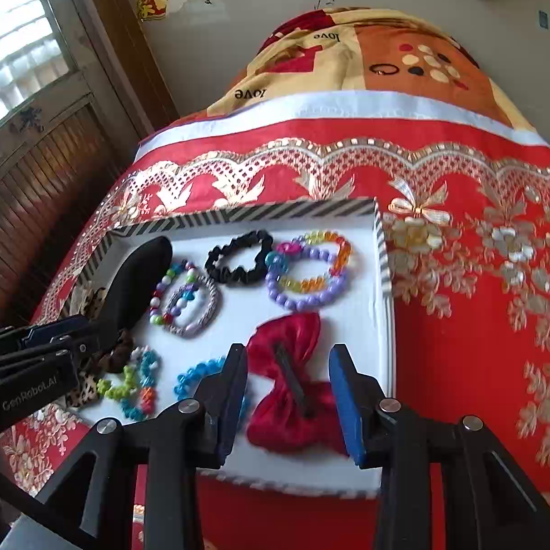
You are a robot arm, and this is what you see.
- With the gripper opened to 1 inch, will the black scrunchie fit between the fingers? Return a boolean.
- false
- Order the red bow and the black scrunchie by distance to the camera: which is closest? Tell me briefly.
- I'd say the red bow.
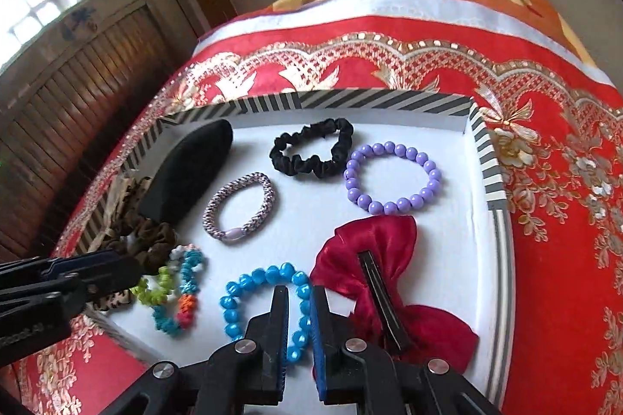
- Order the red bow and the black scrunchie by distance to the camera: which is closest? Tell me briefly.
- I'd say the red bow.
